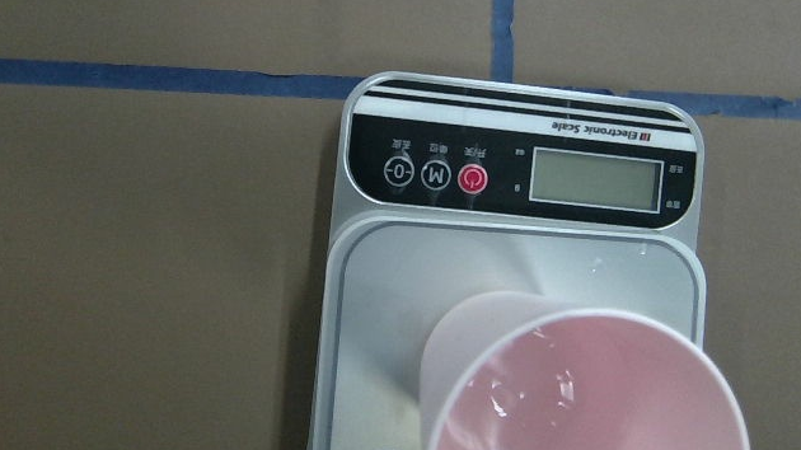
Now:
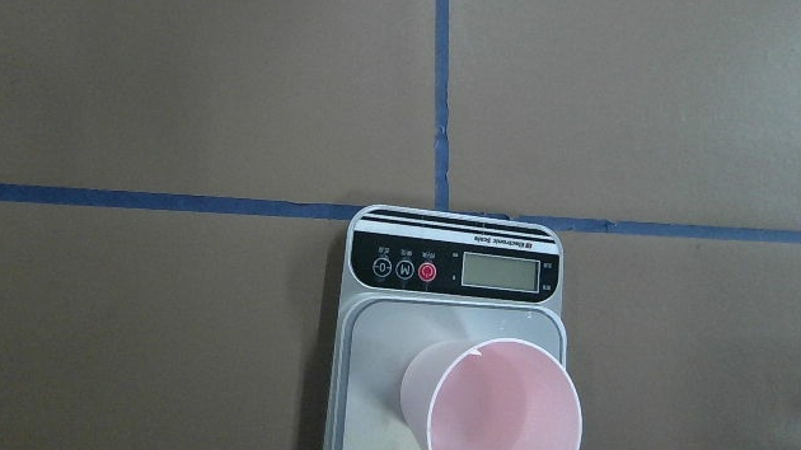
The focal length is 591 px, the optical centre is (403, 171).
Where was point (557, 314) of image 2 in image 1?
[690, 248]
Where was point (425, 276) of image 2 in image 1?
[469, 185]
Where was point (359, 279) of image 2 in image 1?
[361, 189]
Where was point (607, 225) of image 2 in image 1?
[777, 106]
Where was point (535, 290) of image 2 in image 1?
[654, 209]
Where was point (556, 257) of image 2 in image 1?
[691, 155]
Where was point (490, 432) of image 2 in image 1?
[567, 444]
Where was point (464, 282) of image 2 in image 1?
[534, 196]
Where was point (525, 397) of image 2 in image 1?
[631, 397]
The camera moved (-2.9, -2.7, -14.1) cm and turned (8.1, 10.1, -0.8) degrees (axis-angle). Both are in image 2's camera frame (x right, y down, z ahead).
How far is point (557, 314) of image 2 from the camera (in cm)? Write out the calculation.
Same point in image 1: (690, 248)
Lens distortion: small
With the camera's turn undone = (690, 248) rotated by (-8.1, -10.1, 0.8) degrees = (575, 330)
Disparity in x = 575 − 557 = 18 px
Pixels from centre = 575 − 403 = 172 px
Depth = (focal length × move right − pixels from centre × move ahead) / disparity = (591 × (-2.9) − 172 × (-14.1)) / 18 = (-1713.9 − (-2425.2)) / 18 = 711.3 / 18 = 39.5 cm
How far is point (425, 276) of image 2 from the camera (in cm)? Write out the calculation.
Same point in image 1: (469, 185)
Lens distortion: small
With the camera's turn undone = (469, 185) rotated by (-8.1, -10.1, 0.8) degrees = (364, 270)
Disparity in x = 364 − 425 = -61 px
Pixels from centre = 364 − 403 = -39 px
Depth = (focal length × move right − pixels from centre × move ahead) / disparity = (591 × (-2.9) − (-39) × (-14.1)) / (-61) = (-1713.9 − 549.9) / (-61) = -2263.8 / (-61) = 37.1 cm
